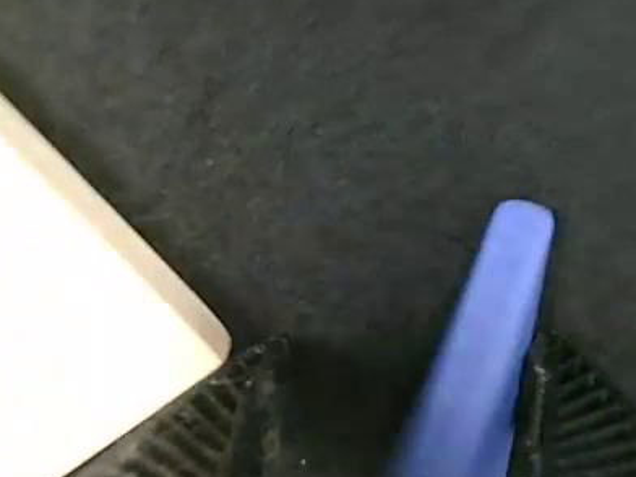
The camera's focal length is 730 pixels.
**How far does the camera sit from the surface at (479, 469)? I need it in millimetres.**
about 113 mm

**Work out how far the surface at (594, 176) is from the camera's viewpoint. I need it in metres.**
about 0.11 m

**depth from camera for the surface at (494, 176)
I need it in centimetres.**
about 11 cm

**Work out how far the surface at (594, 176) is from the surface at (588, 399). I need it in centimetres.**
about 3 cm

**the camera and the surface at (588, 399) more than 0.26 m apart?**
no

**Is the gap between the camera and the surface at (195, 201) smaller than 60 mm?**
no

